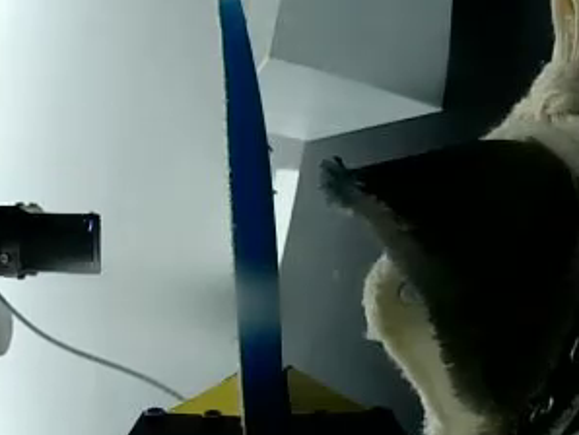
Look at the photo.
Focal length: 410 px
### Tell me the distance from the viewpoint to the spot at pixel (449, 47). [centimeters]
Roughly 29.3cm.

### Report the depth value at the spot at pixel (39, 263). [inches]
Roughly 4.9in.

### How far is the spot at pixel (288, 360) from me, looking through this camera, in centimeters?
Roughly 56.0cm.

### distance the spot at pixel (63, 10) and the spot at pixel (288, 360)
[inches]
Roughly 61.7in.

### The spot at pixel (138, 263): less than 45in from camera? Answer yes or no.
No.

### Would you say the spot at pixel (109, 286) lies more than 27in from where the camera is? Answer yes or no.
Yes.

